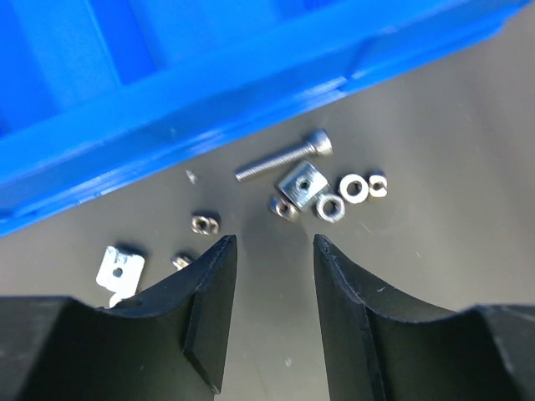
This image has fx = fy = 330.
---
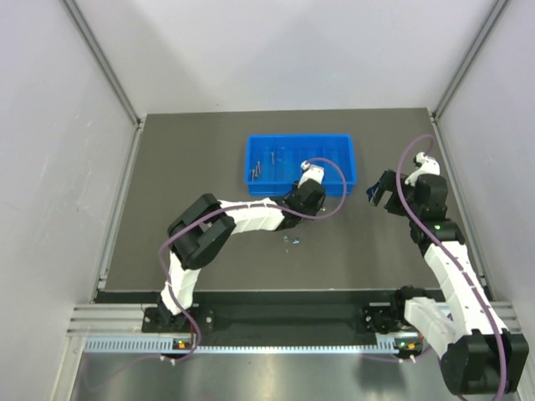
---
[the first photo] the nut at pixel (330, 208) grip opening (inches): 0.6
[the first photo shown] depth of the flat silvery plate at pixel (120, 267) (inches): 6.4
